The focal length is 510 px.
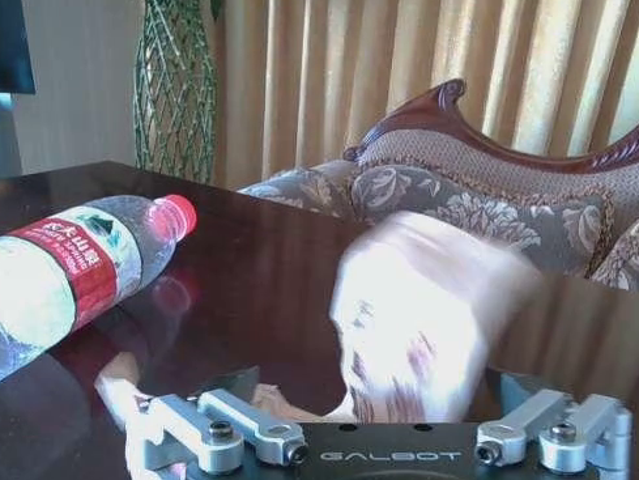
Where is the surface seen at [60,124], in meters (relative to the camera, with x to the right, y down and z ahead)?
(-1.203, -0.535, 2.468)

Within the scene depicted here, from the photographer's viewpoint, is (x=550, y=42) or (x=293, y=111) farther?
(x=293, y=111)

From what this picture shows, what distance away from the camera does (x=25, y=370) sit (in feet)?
0.855

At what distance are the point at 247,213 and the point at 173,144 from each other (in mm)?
1623

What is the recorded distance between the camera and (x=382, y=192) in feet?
4.679

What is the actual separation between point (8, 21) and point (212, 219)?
76.85 inches

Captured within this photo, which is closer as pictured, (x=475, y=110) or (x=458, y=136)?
(x=458, y=136)

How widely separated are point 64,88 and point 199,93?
2.994 ft

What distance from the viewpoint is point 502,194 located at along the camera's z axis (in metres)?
1.368

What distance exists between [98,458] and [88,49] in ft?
8.807

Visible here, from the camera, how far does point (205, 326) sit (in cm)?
30.9

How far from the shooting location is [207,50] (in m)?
1.925

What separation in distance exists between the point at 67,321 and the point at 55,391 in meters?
0.035

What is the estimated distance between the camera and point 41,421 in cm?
22.7

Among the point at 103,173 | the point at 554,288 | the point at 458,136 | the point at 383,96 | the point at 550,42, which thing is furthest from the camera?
the point at 383,96

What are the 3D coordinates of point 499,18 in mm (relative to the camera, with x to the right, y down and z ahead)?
(685, -837, 1925)

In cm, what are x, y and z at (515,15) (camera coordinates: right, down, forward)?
(73.1, -83.7, 188.7)

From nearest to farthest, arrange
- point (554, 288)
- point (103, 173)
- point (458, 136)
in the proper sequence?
point (554, 288) < point (103, 173) < point (458, 136)

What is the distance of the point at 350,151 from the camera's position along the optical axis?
5.776ft

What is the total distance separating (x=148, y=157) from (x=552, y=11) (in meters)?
1.582

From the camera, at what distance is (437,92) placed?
62.52 inches

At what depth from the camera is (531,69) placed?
1913mm

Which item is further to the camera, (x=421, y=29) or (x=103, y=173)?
(x=421, y=29)
